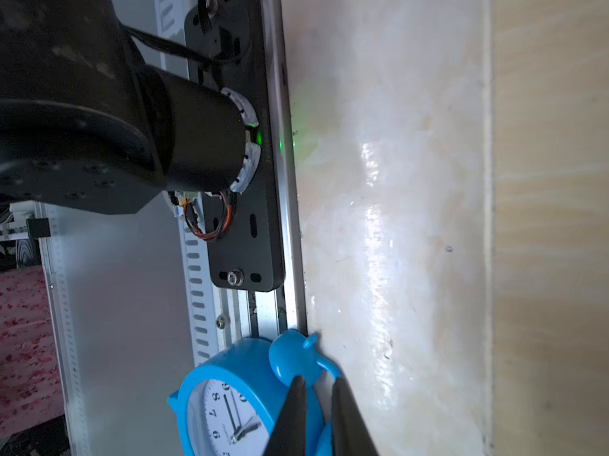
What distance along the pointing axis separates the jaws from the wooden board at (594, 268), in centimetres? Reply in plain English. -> 2.9 centimeters.
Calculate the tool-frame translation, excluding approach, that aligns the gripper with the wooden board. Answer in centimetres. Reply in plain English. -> 11.0 centimeters right and 3.1 centimeters up.
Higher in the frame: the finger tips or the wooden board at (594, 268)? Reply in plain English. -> The wooden board at (594, 268) is higher in the frame.
